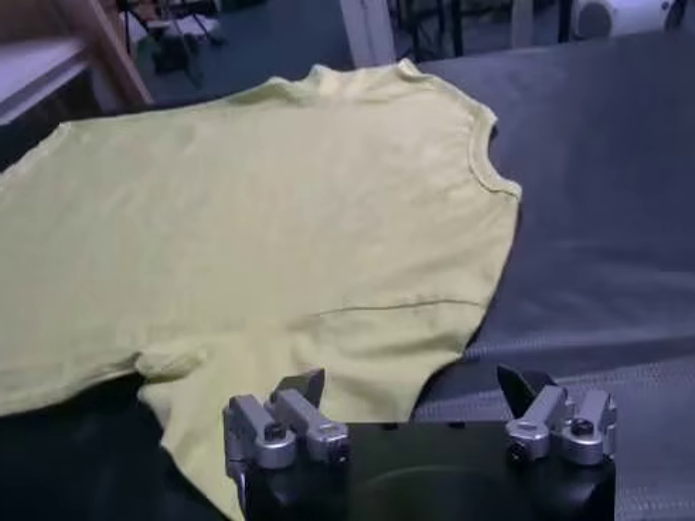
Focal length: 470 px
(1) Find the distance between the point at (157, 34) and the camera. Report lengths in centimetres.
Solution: around 390.2cm
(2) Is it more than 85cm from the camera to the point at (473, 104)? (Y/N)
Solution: N
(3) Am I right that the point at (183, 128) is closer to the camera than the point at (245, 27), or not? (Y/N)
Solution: Y
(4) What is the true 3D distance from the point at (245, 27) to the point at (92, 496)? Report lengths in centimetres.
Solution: around 453.9cm
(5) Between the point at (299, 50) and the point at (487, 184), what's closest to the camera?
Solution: the point at (487, 184)
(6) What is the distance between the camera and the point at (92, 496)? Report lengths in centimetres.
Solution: around 26.1cm
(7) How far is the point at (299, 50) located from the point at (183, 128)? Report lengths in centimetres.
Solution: around 313.7cm
